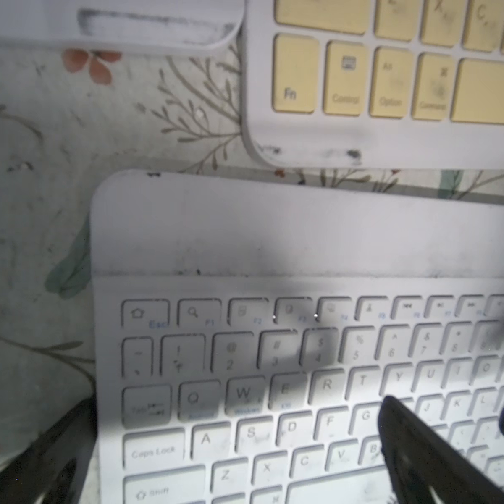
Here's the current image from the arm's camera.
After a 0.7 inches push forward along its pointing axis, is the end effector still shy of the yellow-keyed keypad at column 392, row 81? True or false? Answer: true
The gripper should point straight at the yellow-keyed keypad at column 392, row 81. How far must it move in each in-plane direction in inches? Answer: right 2.0 inches, up 3.7 inches
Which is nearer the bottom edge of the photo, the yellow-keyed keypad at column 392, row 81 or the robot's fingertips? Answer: the robot's fingertips
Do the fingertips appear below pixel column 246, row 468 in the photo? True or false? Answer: false
